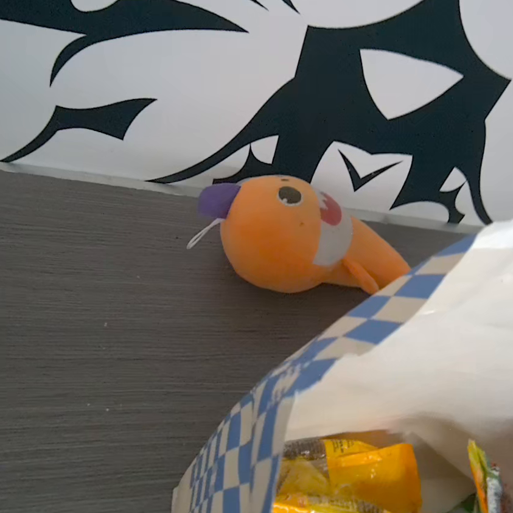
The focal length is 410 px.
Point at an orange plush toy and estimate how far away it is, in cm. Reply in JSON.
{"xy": [297, 242], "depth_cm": 34.7}
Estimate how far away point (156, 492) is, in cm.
30.7
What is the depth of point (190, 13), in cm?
35.0
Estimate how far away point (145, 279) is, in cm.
39.4
